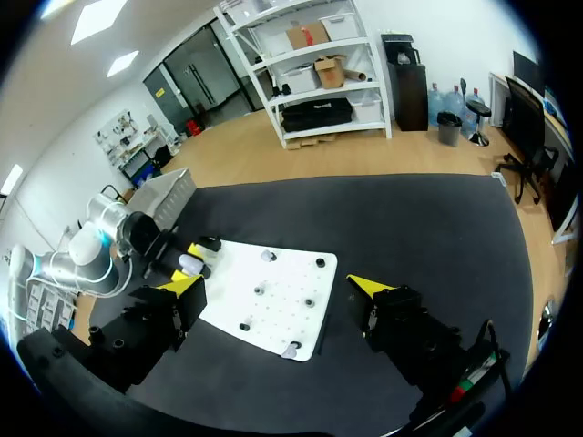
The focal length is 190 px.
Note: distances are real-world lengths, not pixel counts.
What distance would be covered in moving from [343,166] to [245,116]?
3.008 meters

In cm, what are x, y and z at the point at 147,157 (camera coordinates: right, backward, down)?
(-312.3, -360.1, -126.5)

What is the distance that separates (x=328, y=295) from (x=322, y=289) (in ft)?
0.043

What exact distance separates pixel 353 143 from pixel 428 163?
2.537 ft

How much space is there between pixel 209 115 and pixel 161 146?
1.511 m

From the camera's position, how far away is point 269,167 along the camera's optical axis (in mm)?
1965

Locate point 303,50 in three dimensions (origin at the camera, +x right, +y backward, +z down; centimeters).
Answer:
(19.5, -119.5, -136.4)

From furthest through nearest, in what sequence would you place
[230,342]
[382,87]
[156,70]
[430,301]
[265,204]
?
[156,70], [382,87], [265,204], [230,342], [430,301]

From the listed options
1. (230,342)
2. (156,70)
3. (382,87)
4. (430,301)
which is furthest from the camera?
(156,70)

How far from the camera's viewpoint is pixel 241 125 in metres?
3.355

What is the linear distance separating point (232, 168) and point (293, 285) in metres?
2.171

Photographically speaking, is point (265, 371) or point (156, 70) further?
point (156, 70)

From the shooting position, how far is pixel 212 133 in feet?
12.481

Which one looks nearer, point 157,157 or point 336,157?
point 336,157

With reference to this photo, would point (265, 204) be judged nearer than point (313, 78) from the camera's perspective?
Yes

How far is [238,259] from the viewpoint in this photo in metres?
0.330

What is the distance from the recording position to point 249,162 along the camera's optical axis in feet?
7.245

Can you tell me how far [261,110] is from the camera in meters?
3.575

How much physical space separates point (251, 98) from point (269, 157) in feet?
7.390

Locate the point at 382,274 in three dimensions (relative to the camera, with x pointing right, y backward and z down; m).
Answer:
(0.138, -0.228, 0.086)

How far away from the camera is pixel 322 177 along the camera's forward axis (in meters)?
0.403

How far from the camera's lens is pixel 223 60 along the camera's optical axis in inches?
112.87

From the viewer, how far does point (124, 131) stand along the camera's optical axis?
128.95 inches
